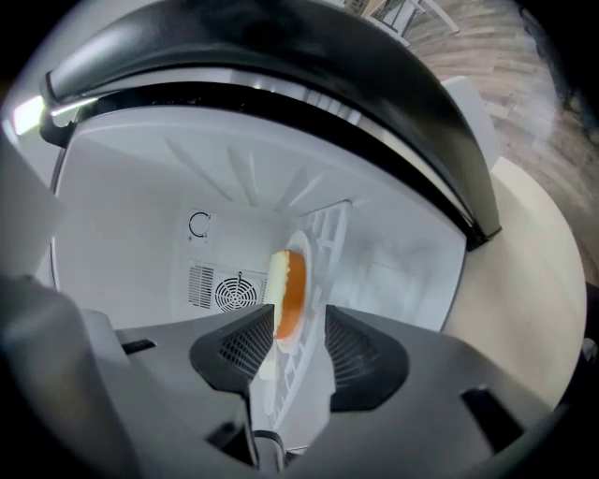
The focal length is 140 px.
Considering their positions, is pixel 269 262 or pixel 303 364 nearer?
pixel 303 364

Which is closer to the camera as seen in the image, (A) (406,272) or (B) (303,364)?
(B) (303,364)

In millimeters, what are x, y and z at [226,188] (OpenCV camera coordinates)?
(-84, -57, 150)

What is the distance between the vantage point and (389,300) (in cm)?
21.4

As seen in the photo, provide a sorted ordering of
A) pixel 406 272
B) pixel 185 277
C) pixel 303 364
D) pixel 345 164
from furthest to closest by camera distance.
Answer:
pixel 185 277
pixel 406 272
pixel 303 364
pixel 345 164

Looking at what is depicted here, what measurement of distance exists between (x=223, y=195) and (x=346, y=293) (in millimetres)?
323

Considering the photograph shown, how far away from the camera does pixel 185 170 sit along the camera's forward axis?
100 millimetres

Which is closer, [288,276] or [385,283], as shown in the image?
[288,276]

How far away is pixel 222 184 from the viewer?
0.137 metres

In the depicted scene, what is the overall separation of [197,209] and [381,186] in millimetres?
281

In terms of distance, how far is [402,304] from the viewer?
0.188m

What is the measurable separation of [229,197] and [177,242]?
0.461 feet

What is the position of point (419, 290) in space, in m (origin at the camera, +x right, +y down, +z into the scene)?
(0.181, 0.079, 0.167)

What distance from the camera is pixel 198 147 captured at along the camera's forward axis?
0.064 m

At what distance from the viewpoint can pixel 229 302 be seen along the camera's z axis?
9.73 inches

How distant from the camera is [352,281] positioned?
31.0cm

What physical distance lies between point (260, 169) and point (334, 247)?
0.086m

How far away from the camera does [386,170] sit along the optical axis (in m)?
0.072

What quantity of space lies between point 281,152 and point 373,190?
61mm

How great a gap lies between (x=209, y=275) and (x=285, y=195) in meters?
0.222

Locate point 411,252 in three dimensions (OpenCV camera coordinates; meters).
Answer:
(0.183, 0.024, 0.196)

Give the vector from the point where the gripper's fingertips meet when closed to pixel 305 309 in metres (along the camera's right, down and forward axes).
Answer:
(0.013, 0.015, 0.020)

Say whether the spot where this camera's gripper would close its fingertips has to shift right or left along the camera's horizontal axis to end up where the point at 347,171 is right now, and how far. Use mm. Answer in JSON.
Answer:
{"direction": "right", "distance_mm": 34}

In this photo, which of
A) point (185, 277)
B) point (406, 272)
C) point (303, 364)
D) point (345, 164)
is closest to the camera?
point (345, 164)

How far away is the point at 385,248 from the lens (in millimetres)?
250

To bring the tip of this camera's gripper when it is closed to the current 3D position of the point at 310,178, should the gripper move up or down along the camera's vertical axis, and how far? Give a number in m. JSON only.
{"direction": "up", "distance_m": 0.091}

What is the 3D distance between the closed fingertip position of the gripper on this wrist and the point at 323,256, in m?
0.052
